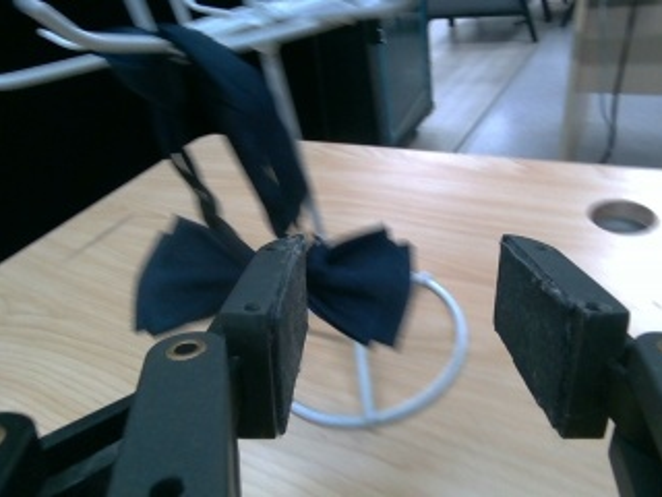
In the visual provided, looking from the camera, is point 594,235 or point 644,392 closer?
point 644,392

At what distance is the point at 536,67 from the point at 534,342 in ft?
9.168

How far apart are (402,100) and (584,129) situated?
695 millimetres

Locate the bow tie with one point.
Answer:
[354,284]

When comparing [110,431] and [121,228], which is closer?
[110,431]

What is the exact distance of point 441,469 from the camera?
0.736 feet

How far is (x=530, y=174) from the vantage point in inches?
16.51

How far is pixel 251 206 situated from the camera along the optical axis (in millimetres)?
477

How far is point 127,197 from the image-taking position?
55.7cm

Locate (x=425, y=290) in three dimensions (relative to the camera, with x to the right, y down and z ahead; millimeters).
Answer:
(69, 31, 324)

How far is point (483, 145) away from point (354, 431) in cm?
177.1

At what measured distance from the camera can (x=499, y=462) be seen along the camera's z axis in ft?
0.722

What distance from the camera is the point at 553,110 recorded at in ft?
6.422

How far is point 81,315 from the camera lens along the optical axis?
39.0 centimetres

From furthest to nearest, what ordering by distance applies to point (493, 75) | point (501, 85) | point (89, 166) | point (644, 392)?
point (493, 75), point (501, 85), point (89, 166), point (644, 392)

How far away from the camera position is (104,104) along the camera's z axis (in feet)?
3.270

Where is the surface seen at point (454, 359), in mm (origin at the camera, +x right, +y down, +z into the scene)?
(76, 68, 270)

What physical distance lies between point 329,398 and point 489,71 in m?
2.664
